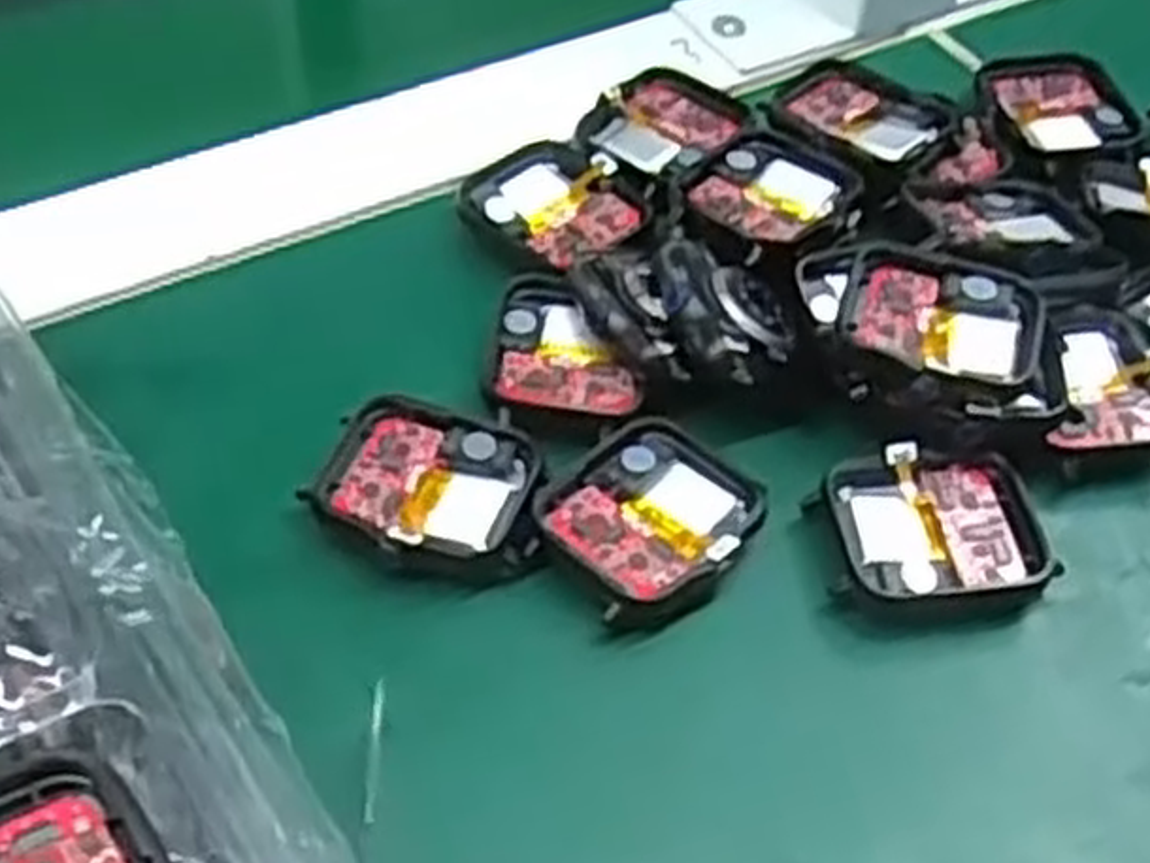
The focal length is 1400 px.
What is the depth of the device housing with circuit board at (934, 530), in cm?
29.6
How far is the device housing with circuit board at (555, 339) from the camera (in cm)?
32.0
